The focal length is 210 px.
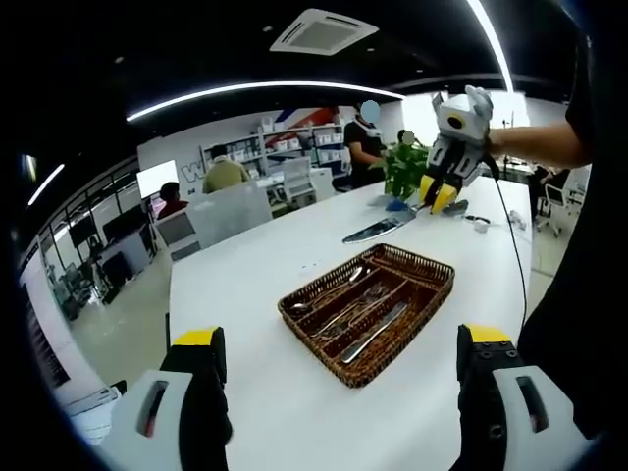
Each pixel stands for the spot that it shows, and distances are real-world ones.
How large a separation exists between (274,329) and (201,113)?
18.411 ft

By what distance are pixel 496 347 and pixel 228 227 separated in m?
1.210

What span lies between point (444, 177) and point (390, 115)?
6477 millimetres

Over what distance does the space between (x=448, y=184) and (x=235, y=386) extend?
19.35 inches

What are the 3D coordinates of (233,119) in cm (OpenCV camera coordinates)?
(-265.1, -324.2, 432.0)

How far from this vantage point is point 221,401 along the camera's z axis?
0.055m

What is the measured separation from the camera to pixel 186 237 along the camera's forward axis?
1725mm

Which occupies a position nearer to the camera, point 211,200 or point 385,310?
point 385,310

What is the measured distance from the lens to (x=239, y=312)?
19.02 inches

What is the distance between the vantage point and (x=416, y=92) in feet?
14.234

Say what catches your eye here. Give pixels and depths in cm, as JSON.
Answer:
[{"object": "brown wicker cutlery tray", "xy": [425, 294], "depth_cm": 41.4}]

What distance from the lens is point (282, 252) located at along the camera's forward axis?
76.5cm

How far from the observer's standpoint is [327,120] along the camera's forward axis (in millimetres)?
5449

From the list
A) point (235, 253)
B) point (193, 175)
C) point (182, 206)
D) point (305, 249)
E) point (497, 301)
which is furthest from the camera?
point (193, 175)

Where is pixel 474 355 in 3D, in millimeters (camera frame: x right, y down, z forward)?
(62, 50, 65)

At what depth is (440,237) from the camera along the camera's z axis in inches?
26.37

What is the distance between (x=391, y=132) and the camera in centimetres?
552.8

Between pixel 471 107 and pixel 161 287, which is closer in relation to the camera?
pixel 471 107
